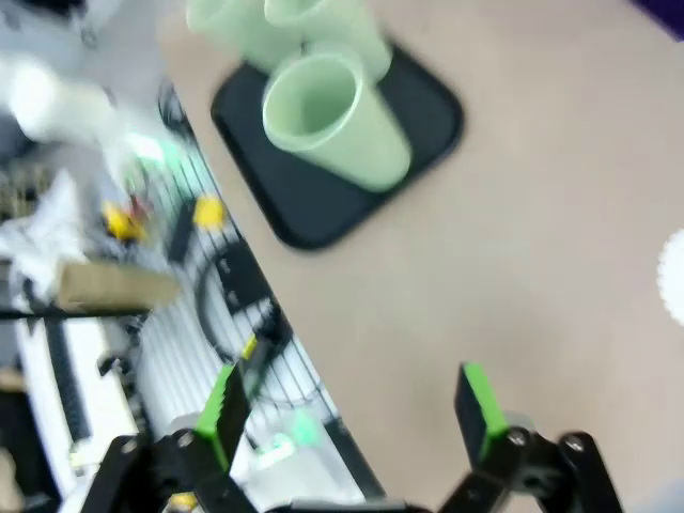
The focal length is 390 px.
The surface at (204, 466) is thirteen inches above the table.
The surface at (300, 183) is zero inches above the table.
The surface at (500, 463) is eleven inches above the table.
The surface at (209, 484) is thirteen inches above the table.
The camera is fifteen inches above the table.
